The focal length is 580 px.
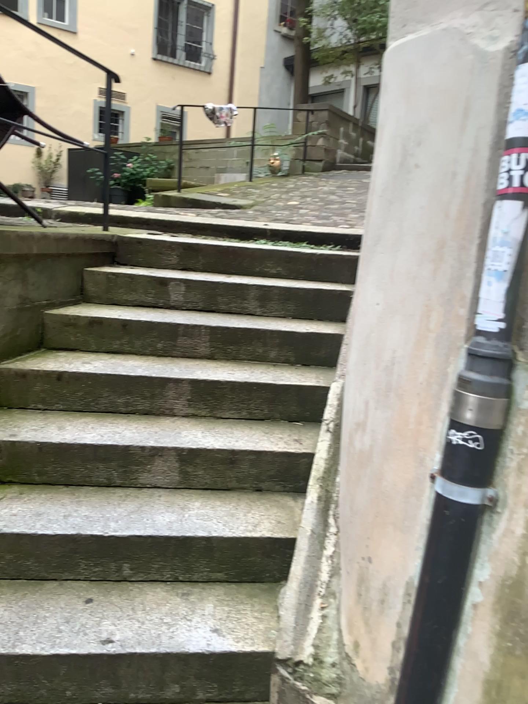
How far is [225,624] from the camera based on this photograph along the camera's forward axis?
5.88 ft

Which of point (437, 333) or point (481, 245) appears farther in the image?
point (437, 333)

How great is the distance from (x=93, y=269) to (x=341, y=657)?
7.38 feet

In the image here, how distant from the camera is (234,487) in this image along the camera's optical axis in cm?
229

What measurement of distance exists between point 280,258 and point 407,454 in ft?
7.36

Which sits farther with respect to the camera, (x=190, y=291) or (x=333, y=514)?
(x=190, y=291)

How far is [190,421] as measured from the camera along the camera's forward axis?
8.16ft

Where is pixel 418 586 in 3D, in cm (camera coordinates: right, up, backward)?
(36, -56, -134)

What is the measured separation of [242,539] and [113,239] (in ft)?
6.47

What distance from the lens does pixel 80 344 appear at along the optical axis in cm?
276

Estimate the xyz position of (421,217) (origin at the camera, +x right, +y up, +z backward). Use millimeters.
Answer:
(404, 326, -1496)

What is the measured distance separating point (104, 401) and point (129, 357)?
0.26 meters

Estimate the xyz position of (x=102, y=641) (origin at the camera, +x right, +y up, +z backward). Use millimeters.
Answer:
(-466, -857, -1686)

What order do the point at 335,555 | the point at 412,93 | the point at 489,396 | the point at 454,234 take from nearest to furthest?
1. the point at 489,396
2. the point at 454,234
3. the point at 412,93
4. the point at 335,555

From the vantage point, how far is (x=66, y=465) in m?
2.21

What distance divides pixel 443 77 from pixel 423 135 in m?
0.14

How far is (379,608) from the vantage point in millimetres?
1497

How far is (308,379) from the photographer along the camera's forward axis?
267cm

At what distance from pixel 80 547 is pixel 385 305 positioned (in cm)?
127

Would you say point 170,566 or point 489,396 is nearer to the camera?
point 489,396

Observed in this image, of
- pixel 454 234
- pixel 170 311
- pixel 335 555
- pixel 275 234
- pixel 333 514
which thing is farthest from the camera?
pixel 275 234

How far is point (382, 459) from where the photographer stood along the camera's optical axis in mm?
1556

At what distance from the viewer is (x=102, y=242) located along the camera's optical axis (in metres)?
3.21
